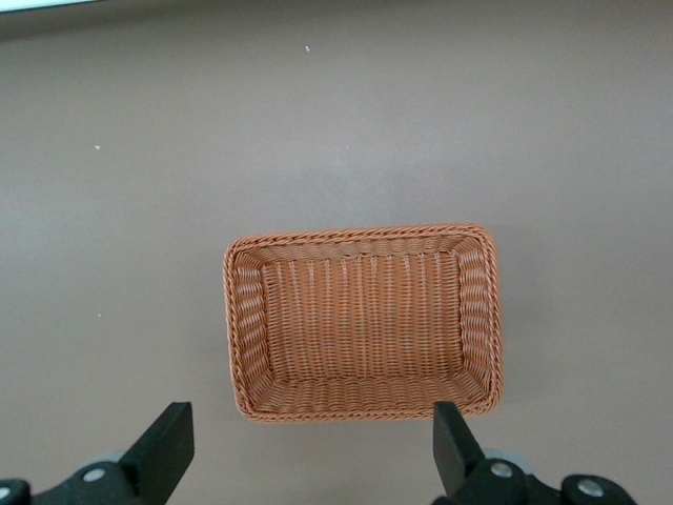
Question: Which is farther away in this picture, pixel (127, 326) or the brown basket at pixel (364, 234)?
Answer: Pixel (127, 326)

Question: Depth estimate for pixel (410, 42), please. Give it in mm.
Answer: 557 millimetres

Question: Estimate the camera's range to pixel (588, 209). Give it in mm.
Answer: 555 millimetres

